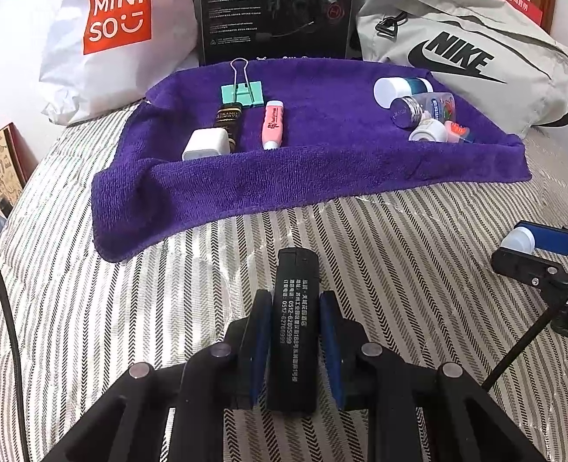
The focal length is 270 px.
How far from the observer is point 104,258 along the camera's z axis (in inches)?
5.05

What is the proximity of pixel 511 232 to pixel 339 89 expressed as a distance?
0.243 meters

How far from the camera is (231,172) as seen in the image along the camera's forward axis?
14.4 cm

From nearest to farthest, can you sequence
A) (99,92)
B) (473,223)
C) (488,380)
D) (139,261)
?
(488,380), (139,261), (473,223), (99,92)

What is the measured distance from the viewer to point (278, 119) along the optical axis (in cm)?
21.2

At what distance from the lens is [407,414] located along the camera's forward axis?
0.050 m

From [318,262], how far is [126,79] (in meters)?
0.311

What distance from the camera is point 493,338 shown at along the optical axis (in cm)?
10.7

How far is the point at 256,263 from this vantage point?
5.61 inches

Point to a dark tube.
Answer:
[229, 124]

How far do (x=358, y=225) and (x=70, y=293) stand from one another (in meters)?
0.187

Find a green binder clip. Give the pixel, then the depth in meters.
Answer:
[241,92], 0.243 meters

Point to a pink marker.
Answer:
[272,124]

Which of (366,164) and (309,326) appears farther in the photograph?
(366,164)

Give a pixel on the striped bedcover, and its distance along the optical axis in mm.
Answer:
[408, 260], 143 mm

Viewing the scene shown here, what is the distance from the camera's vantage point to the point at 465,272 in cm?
13.6

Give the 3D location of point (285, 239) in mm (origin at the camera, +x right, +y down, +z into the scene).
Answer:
(1, 5, 153)

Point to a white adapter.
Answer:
(204,144)

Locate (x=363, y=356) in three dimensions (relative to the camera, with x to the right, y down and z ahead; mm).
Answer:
(24, 39, 74)

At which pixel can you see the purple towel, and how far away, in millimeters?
(281, 186), 155 millimeters

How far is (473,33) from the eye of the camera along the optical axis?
0.224 meters

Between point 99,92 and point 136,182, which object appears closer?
point 136,182
